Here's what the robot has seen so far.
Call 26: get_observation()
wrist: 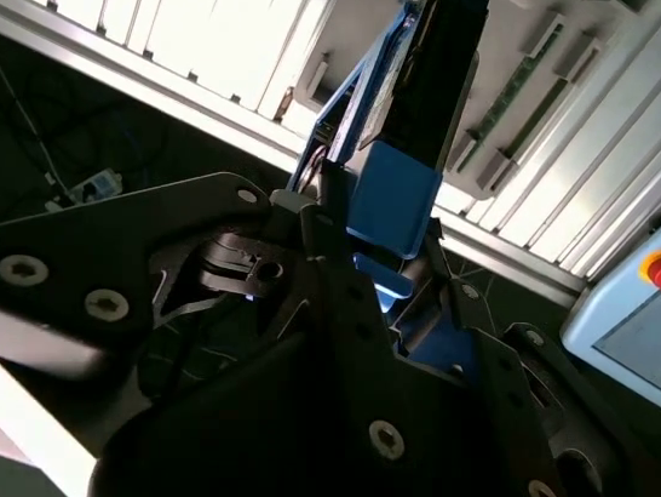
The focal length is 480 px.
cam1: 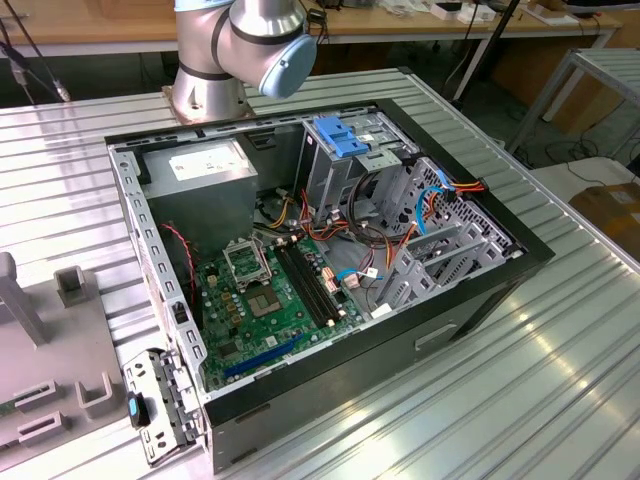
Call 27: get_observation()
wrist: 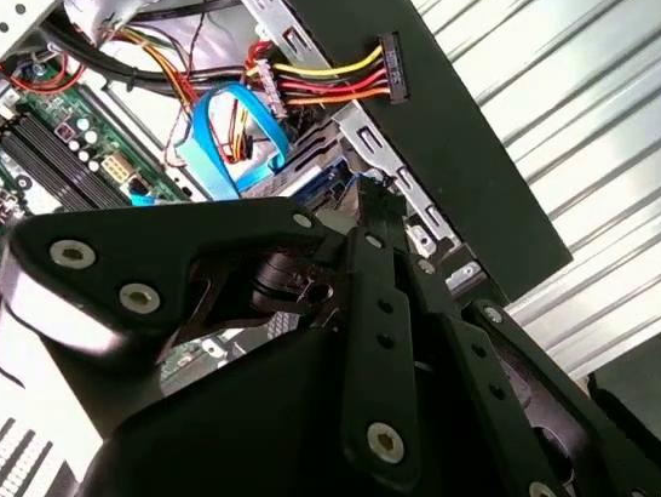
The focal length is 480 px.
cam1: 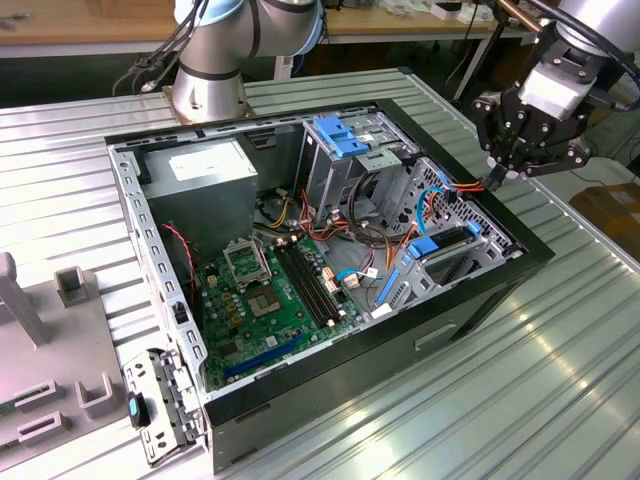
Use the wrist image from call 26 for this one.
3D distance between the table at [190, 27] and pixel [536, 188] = 34 cm
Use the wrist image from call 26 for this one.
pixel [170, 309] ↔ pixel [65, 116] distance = 137 cm
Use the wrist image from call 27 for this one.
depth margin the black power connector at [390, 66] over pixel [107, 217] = 8 cm
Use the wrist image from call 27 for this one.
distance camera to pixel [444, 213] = 21 cm
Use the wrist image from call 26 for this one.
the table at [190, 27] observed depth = 39 cm
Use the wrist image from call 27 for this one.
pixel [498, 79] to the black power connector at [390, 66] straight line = 23 cm
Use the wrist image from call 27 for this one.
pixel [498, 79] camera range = 35 cm
